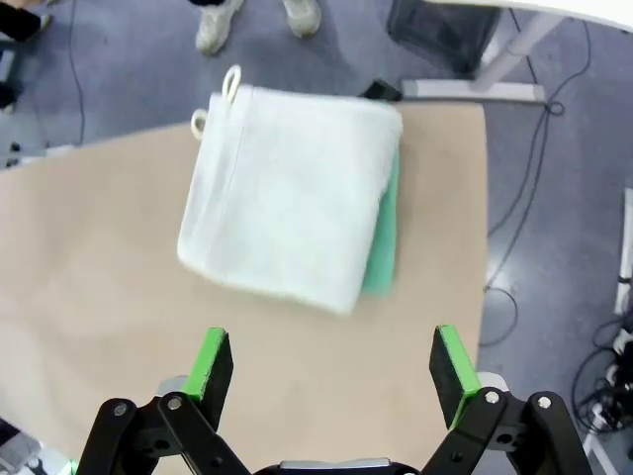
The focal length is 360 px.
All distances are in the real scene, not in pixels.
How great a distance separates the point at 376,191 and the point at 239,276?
0.486 ft

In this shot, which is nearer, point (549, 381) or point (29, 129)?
point (549, 381)

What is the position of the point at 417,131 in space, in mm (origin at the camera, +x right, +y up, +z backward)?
(93, 105, -318)

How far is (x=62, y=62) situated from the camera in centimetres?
136.2

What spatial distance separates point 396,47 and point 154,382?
47.39 inches

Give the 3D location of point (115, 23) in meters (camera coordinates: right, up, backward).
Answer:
(-0.961, 1.040, -1.277)

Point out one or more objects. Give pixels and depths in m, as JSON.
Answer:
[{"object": "white towel", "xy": [292, 213], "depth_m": 0.321}]

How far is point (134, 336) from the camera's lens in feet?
1.37

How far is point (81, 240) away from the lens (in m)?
0.41

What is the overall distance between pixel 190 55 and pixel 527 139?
130.7cm

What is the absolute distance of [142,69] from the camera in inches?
50.65

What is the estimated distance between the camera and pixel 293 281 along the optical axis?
1.070ft

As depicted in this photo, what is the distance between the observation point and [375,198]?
29.6 centimetres

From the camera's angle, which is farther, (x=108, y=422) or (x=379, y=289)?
(x=379, y=289)

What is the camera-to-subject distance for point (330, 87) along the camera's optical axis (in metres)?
1.17

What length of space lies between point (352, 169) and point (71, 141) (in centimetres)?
171.2

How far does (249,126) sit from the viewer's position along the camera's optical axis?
1.053 feet

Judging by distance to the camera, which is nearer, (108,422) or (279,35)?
(108,422)
